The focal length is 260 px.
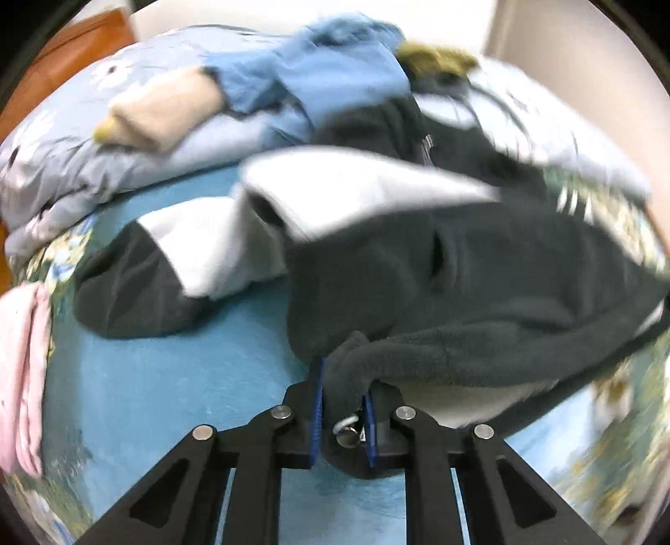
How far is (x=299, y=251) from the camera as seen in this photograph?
0.14 m

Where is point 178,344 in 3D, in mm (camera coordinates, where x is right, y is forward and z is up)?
(-158, 217, -54)

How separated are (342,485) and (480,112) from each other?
593 millimetres

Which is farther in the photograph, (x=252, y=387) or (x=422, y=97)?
(x=422, y=97)

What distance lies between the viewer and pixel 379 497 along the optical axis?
0.525ft

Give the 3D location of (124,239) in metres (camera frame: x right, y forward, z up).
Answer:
(-0.259, 0.230, 0.062)

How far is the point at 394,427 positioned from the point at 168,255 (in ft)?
0.88

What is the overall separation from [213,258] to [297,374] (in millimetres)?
118

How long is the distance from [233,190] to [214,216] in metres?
0.09

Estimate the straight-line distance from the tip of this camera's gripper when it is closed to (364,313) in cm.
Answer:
3.7

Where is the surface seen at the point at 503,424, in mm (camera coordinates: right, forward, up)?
(118, 137, -96)

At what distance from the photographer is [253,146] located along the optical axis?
0.980 ft

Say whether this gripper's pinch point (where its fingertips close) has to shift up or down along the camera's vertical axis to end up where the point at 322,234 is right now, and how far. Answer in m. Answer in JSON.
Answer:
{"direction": "up", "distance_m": 0.066}

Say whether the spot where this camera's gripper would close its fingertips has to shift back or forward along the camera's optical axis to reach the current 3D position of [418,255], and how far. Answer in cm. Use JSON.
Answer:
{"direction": "forward", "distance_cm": 3.8}

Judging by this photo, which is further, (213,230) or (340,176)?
(213,230)

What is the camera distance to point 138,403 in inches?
7.35

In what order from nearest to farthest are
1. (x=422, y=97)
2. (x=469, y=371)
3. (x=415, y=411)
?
(x=415, y=411) → (x=469, y=371) → (x=422, y=97)

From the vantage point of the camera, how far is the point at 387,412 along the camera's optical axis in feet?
0.25

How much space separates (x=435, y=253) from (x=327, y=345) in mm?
98

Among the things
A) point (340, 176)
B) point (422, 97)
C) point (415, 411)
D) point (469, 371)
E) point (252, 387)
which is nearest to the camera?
point (415, 411)

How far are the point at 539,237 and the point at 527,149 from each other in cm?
30.8

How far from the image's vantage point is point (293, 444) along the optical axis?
0.06 meters

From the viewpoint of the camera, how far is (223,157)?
0.984ft

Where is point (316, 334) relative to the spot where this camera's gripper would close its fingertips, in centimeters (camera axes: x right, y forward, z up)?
(-1.3, 2.7, 0.7)

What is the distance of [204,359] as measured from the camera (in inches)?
8.33

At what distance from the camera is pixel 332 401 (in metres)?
0.09

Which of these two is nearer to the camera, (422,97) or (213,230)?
(213,230)
